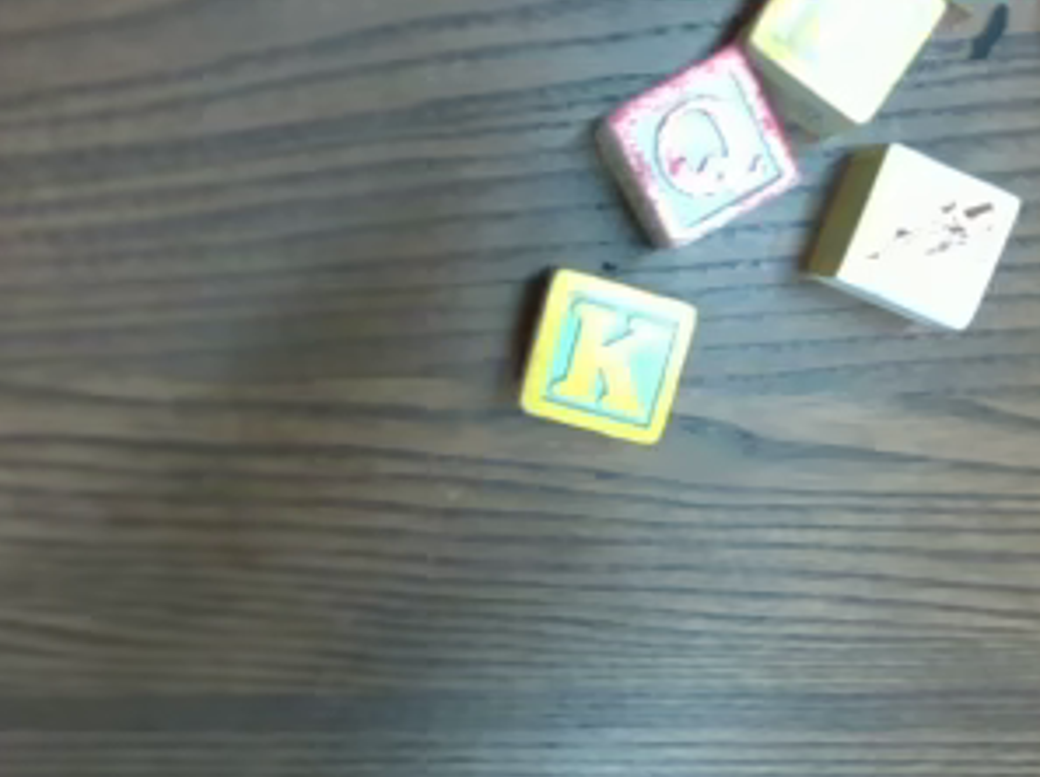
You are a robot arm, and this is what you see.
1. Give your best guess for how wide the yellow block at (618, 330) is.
2.9 centimetres
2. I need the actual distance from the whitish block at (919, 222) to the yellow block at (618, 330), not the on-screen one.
6.5 centimetres
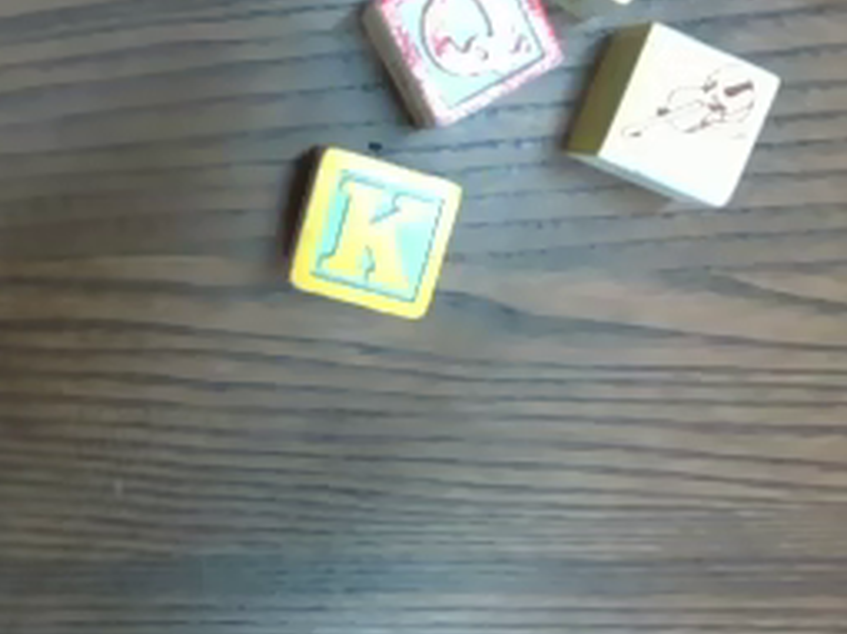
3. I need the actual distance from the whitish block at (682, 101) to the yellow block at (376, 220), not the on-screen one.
6.8 centimetres
